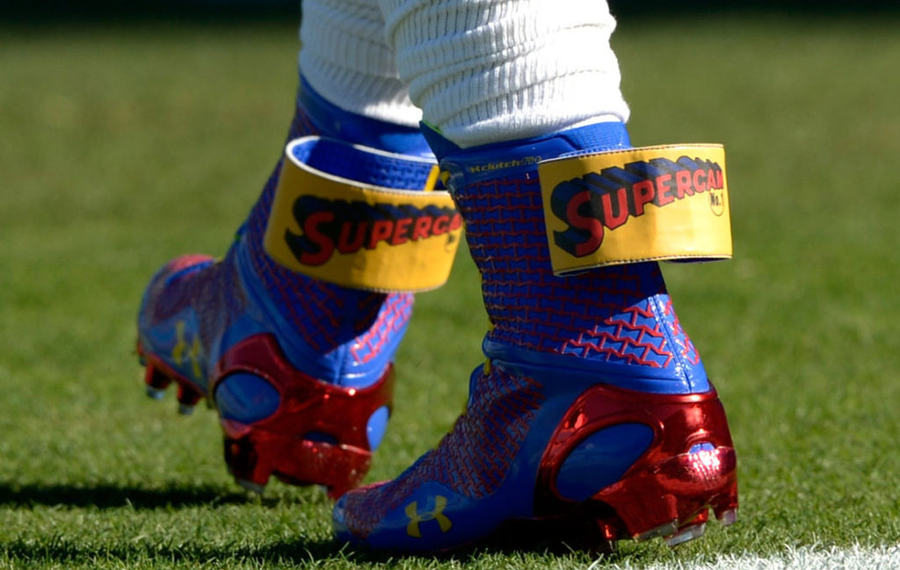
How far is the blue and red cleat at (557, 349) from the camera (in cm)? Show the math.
Opposite edges: (603, 122), (606, 541)
Real span ≈ 27.8 cm
Span in the image = √((606 - 603)² + (541 - 122)²) = 419 px
Focal length ≈ 12550 px
Distance from the camera = focal length × real span / span in the image = 12550 × 27.8 / 419 = 832.7 cm
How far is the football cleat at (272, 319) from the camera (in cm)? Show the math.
Opposite edges: (397, 125), (246, 488)
Real span ≈ 27.0 cm
Span in the image = √((397 - 246)² + (488 - 125)²) = 393 px
Distance from the camera = focal length × real span / span in the image = 12550 × 27.0 / 393 = 862.2 cm
